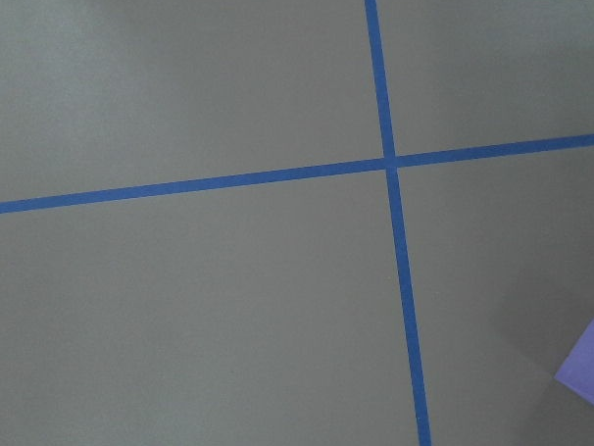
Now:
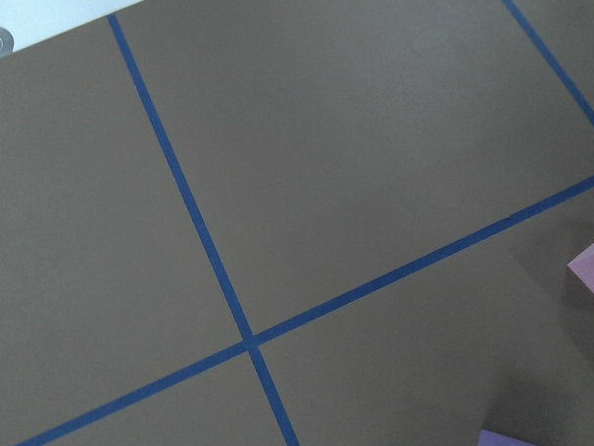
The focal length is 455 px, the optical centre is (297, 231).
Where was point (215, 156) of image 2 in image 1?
out of view
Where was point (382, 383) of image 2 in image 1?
[511, 243]
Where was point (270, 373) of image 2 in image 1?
[401, 198]
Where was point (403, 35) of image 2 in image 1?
out of view
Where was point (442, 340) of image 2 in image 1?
[587, 222]
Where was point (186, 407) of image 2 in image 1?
[310, 202]
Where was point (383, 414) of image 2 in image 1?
[501, 271]
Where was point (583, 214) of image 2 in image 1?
out of view
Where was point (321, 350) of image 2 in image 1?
[460, 192]
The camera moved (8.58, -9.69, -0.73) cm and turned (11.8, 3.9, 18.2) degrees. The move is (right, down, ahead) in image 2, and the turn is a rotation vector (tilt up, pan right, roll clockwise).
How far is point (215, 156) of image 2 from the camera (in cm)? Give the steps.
In image 1: out of view, so can't triangulate
Depth by eye ≈ 45.6 cm
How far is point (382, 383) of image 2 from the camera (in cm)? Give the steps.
In image 1: (511, 243)
Lens distortion: small
Without the rotation = (511, 243) rotated by (-11.8, -3.9, -18.2) degrees = (485, 273)
Parallax in y = 273 − 383 = -110 px
Pixels from centre = 273 − 231 = 42 px
Depth = (focal length × move down − pixels from centre × move ahead) ÷ parallax = (455 × (-9.69) − 42 × (-0.73)) ÷ (-110) = (-4408.95 − (-30.66)) ÷ (-110) = -4378.29 ÷ (-110) = 39.8 cm
